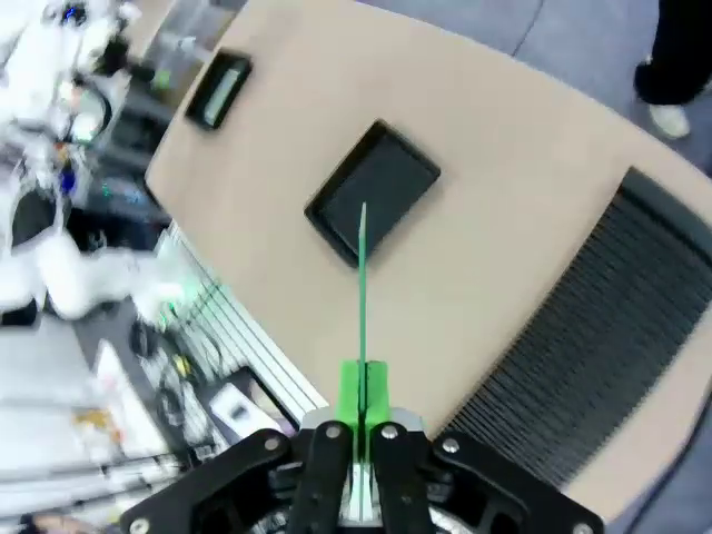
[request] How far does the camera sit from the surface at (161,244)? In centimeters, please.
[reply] ~109.3 cm
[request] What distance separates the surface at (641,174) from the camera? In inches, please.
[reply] ~14.5 in
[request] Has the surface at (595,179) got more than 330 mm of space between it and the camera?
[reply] yes
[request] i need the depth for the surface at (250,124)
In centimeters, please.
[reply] ~74.8 cm
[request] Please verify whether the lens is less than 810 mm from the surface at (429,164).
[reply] yes
